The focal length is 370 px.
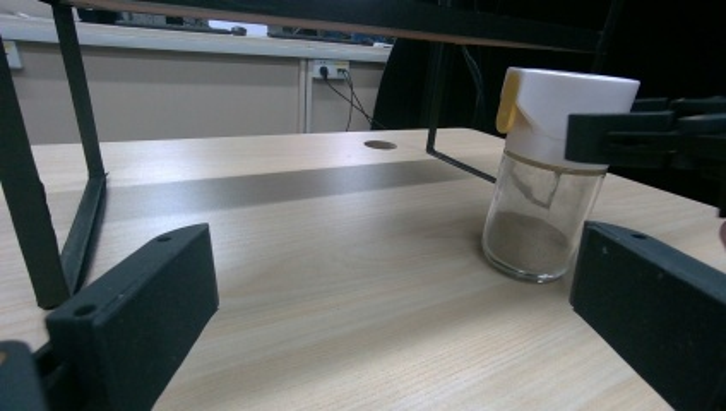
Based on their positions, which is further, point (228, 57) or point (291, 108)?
point (291, 108)

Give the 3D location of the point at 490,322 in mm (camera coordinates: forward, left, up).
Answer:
(244, -84, -77)

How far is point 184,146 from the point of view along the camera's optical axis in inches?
21.72

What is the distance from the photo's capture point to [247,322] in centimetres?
22.4

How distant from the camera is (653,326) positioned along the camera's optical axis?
0.074 metres

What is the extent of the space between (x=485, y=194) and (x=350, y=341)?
0.319m

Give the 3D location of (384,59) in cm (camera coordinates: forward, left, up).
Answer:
(185.9, -10.5, 73.5)

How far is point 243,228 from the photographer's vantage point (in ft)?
1.098

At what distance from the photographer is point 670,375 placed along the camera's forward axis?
0.231 ft

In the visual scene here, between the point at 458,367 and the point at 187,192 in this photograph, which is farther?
the point at 187,192

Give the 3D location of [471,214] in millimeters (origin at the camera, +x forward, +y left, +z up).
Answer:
(411, -120, -10)

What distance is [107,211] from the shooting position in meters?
0.342

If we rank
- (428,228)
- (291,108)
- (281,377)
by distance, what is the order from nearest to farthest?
(281,377) → (428,228) → (291,108)

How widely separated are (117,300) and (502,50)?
61.52 inches

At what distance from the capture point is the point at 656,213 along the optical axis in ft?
1.521

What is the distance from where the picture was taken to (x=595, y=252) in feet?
0.296

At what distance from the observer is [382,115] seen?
179.4 cm

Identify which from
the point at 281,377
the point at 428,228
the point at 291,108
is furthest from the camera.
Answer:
the point at 291,108

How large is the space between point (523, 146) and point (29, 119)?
1.726m

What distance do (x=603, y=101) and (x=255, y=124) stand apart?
1664 millimetres

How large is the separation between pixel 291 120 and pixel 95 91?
781mm

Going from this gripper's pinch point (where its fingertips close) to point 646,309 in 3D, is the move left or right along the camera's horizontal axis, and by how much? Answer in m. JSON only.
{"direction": "right", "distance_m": 0.048}

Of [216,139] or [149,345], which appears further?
[216,139]

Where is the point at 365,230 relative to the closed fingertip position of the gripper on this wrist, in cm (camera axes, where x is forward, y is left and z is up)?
(24.0, 0.7, -1.6)

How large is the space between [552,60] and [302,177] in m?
1.127

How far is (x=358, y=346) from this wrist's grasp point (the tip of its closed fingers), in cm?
12.5

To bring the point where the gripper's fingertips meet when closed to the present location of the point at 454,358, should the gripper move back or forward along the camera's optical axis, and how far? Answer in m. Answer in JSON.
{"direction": "forward", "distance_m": 0.098}
